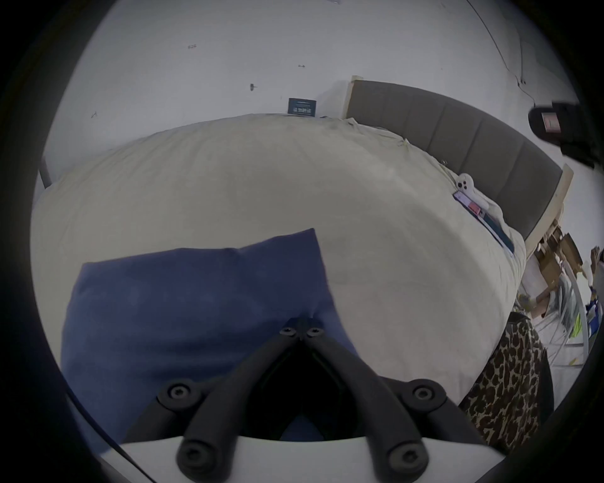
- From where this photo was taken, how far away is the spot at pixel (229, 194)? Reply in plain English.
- 22.2 centimeters.
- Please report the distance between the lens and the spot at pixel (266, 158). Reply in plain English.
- About 31.4 centimeters.
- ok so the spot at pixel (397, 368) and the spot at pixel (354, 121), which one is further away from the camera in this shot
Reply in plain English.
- The spot at pixel (354, 121) is deeper.
